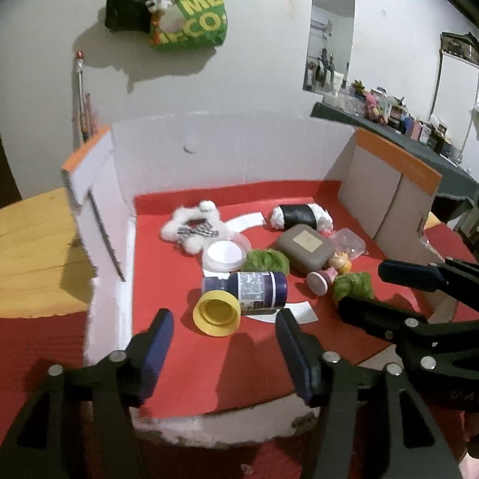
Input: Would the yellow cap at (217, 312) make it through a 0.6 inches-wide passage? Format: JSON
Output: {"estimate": false}
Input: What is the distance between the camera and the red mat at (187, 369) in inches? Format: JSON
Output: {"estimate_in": 5.1}
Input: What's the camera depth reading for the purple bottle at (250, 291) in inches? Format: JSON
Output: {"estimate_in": 5.8}
